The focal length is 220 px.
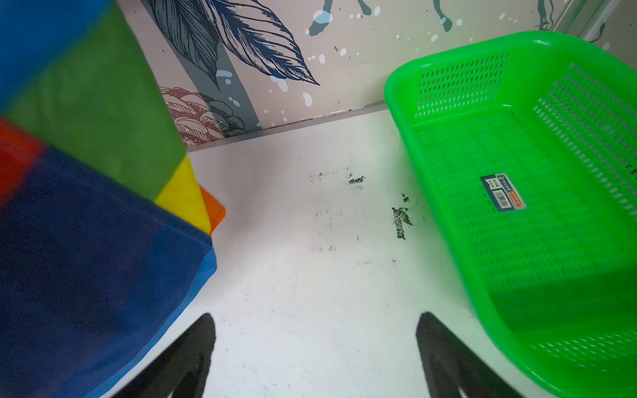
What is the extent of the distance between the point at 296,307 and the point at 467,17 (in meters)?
0.498

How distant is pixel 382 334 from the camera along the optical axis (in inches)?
10.25

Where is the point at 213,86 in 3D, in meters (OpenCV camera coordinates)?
(-0.197, -0.194, 0.423)

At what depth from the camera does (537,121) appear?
13.48 inches

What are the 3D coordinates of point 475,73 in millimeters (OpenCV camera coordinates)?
(242, -176, 341)

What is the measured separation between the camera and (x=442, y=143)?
14.39 inches

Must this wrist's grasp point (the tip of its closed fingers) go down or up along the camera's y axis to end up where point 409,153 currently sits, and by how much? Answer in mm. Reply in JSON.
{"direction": "up", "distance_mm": 97}

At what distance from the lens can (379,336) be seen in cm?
26.0

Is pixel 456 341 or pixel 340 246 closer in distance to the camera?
pixel 456 341

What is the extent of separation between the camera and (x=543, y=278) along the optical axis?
0.253m

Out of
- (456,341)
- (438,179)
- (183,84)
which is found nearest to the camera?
(456,341)

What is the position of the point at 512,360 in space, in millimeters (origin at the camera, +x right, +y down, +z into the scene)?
(142, 111, 162)

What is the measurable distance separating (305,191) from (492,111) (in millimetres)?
340

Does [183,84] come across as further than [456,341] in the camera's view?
Yes

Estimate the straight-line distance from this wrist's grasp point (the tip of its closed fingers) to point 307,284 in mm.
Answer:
217

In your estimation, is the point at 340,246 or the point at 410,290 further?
the point at 340,246

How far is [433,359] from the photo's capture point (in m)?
0.082

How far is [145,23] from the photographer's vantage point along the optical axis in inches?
13.31

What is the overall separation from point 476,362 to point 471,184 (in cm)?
31.5

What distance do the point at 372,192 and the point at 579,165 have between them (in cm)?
27.2

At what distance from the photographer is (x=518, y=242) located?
0.904 ft

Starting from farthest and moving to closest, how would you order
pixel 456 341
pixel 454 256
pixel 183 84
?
pixel 183 84 → pixel 454 256 → pixel 456 341

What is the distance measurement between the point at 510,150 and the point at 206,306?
1.623ft

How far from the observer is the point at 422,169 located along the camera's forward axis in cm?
24.3

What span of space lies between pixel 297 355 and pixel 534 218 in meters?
0.339

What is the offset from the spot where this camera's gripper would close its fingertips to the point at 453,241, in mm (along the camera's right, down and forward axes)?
(124, -12, 109)

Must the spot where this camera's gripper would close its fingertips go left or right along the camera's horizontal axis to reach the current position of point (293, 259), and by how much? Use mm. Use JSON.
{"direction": "left", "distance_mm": 33}
